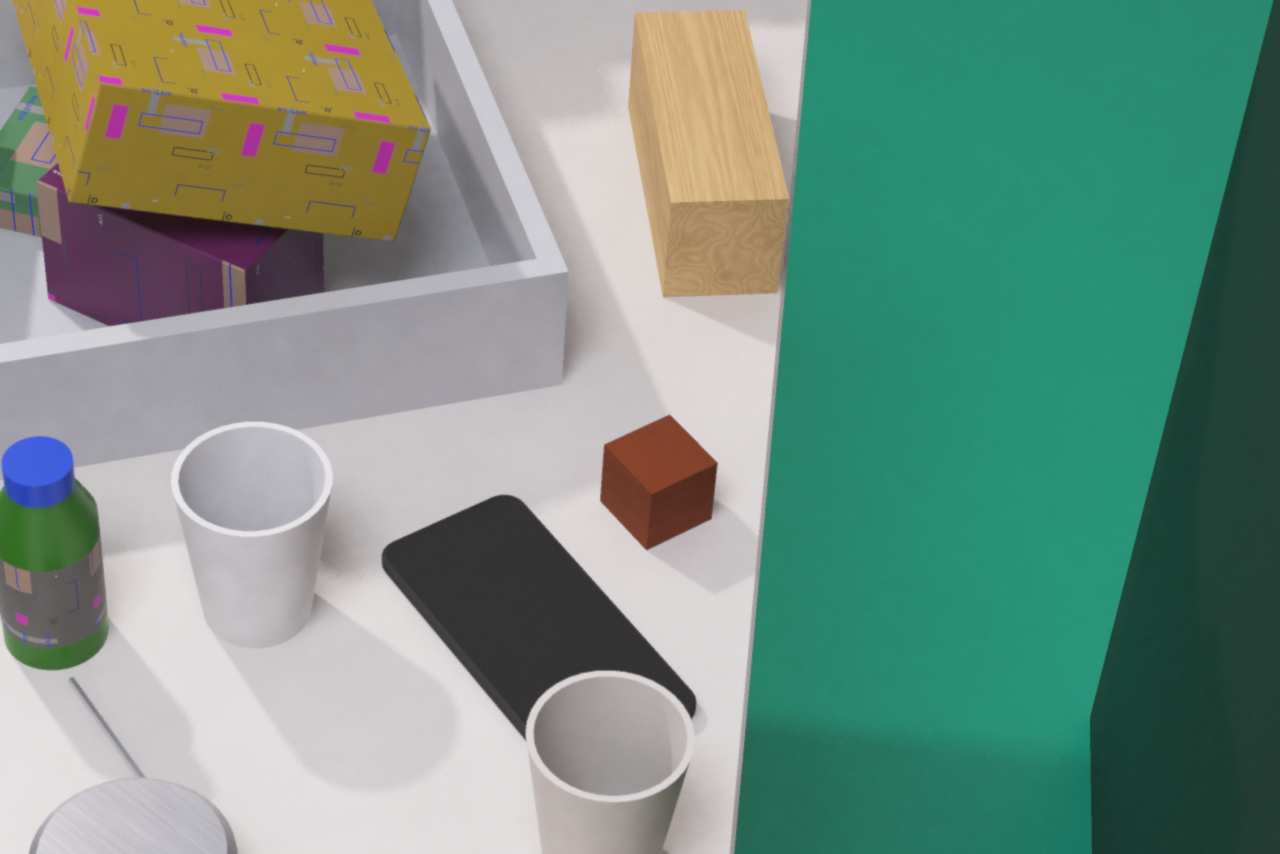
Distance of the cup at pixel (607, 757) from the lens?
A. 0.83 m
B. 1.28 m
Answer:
B
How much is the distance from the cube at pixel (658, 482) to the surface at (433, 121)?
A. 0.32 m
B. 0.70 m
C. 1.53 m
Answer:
A
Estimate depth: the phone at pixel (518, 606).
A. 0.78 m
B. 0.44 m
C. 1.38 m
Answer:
C
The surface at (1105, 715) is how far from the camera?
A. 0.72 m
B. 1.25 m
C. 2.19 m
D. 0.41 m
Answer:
C
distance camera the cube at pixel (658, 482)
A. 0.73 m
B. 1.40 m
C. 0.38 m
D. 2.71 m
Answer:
B
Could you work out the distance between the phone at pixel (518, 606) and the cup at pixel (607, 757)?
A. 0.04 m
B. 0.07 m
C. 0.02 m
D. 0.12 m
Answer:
D
